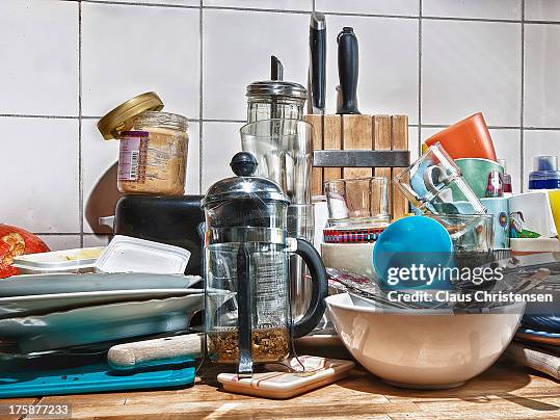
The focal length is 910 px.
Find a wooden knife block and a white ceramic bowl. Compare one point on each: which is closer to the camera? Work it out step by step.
Wooden knife block: pixel (357, 141), depth ≈ 131.1 cm
White ceramic bowl: pixel (424, 341), depth ≈ 86.9 cm
Compare the depths: 86.9 < 131.1
Answer: white ceramic bowl
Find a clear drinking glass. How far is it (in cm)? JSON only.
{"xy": [436, 184], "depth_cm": 107.5}
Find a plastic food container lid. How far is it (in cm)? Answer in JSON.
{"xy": [141, 257], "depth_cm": 109.2}
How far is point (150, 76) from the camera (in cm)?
138.2
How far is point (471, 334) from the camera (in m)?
0.876
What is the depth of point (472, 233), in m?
1.000
